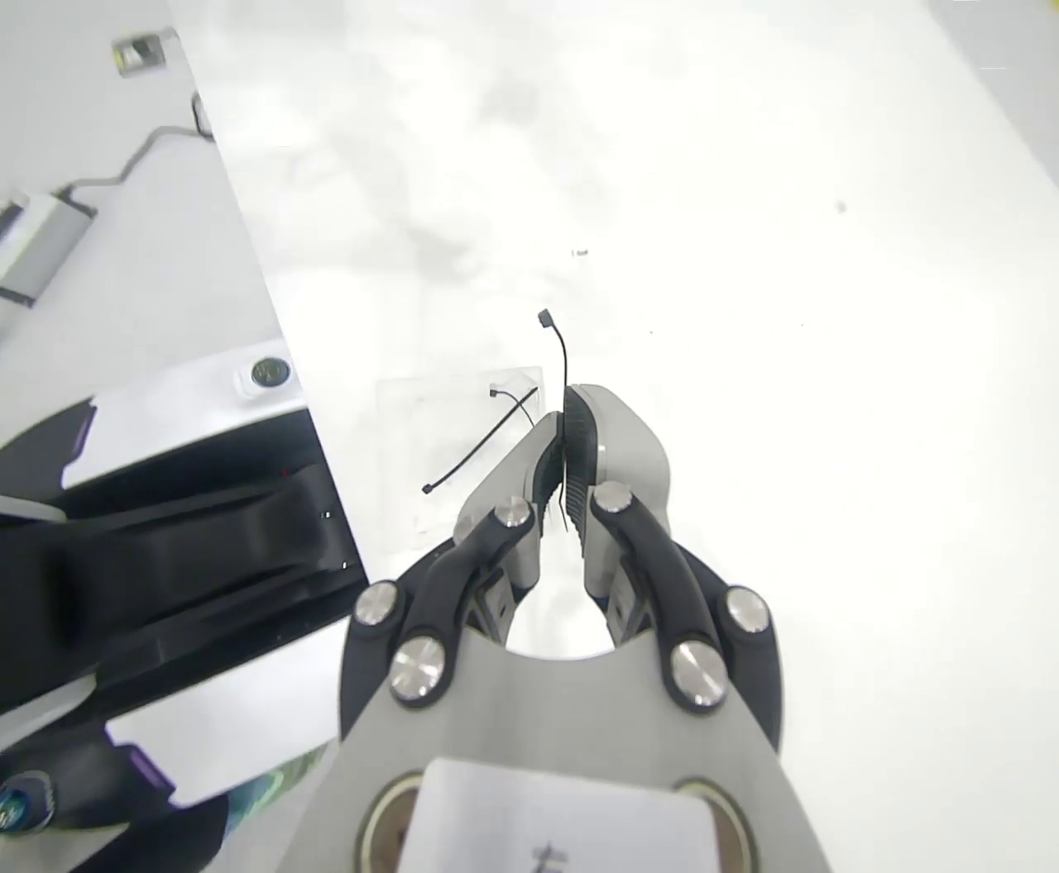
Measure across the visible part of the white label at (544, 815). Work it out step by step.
Actual span ≈ 3.6 cm
Edge pixels: (414, 815), (711, 815)
Span in the image = 711 - 414 = 297 px
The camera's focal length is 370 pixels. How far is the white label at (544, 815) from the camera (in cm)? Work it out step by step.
Distance = focal length × actual span / span in the image = 370 × 3.6 / 297 = 4.5 cm
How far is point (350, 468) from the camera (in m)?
0.23
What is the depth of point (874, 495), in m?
0.25
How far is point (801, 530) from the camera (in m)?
0.24
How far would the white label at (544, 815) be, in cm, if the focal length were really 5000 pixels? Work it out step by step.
Distance = focal length × actual span / span in the image = 5000 × 3.6 / 297 = 60.6 cm
